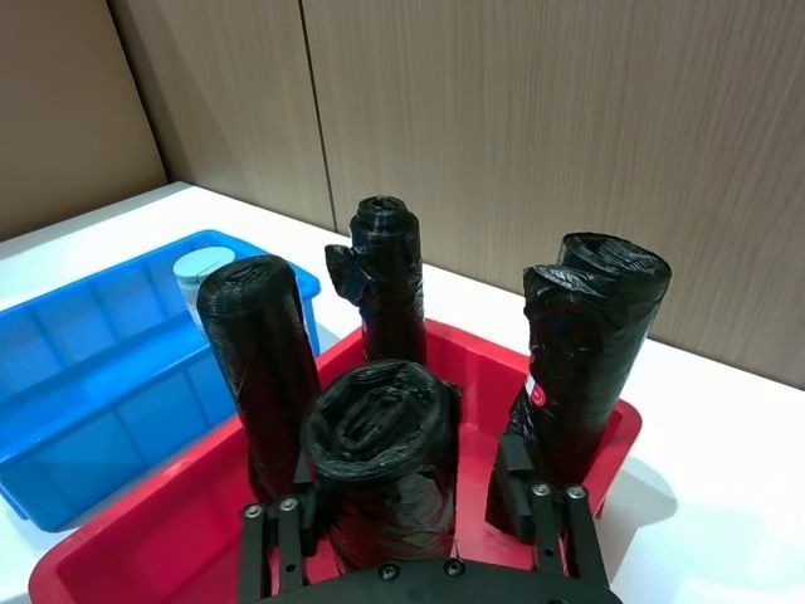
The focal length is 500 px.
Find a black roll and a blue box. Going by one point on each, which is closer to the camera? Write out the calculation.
Black roll: at (381, 428), depth ≈ 14.8 cm
Blue box: at (82, 428), depth ≈ 28.6 cm
Compare the depths: 14.8 < 28.6
Closer: black roll
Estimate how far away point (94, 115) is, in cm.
73.4
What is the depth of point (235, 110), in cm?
64.9
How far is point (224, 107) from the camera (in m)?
0.664
